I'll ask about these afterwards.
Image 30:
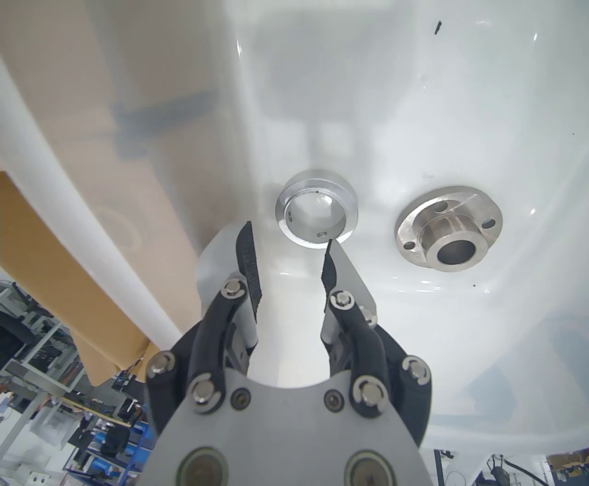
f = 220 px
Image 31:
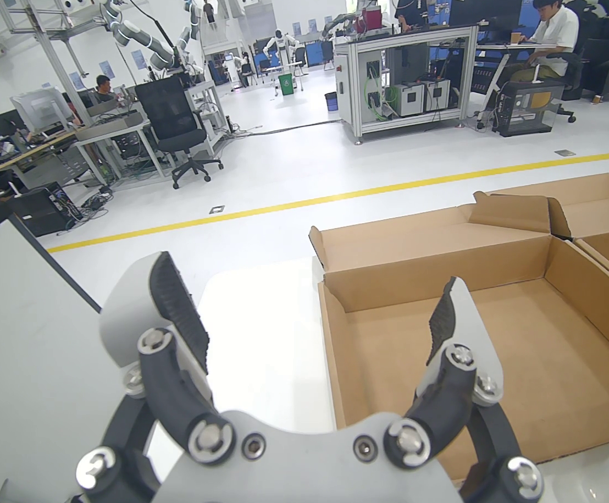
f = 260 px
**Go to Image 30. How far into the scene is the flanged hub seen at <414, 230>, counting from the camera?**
Roughly 12.9 cm from the viewpoint.

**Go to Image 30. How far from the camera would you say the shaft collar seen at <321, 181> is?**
It's roughly 12.4 cm from the lens.

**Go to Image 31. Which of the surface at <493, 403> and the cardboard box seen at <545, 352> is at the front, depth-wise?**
That's the surface at <493, 403>.

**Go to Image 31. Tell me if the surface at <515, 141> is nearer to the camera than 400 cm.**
Yes.

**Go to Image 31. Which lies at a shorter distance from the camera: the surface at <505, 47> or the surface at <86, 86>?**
I'd say the surface at <505, 47>.

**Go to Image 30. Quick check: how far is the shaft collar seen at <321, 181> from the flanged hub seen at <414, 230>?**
roughly 6.2 cm

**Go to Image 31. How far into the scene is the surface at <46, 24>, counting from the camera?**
Looks like 308.3 cm.

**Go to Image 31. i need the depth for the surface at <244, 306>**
The surface at <244, 306> sits about 43.2 cm away.

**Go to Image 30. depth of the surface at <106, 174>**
I'd say 5.7 cm.

